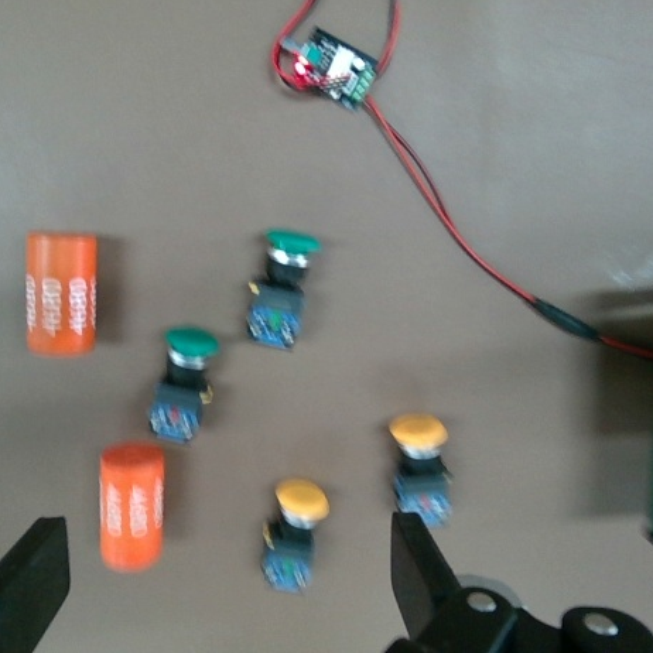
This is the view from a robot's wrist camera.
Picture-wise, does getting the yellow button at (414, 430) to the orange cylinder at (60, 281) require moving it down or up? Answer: up
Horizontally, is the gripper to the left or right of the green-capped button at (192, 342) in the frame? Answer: right
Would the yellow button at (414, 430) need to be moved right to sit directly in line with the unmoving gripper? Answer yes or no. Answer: no
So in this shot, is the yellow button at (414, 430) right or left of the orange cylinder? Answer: right
